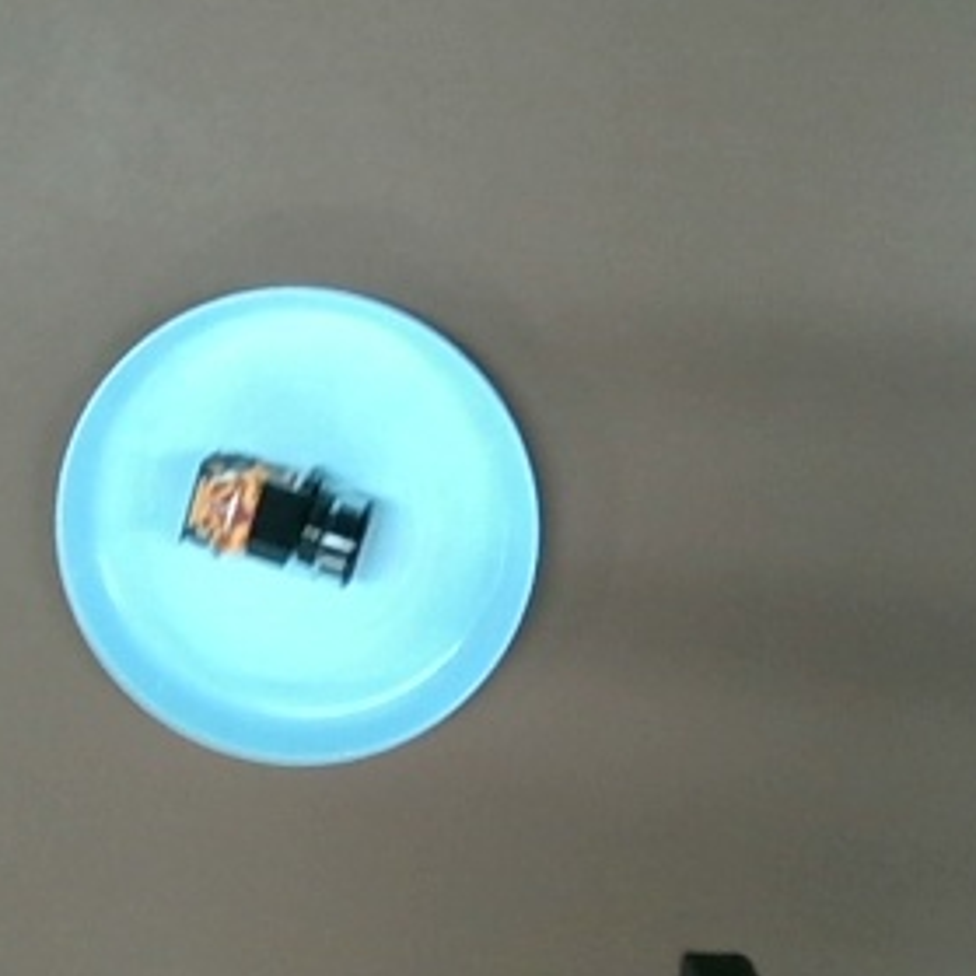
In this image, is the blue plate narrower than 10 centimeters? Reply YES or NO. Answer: NO
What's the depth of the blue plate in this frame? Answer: Somewhere near 54.4 centimeters.
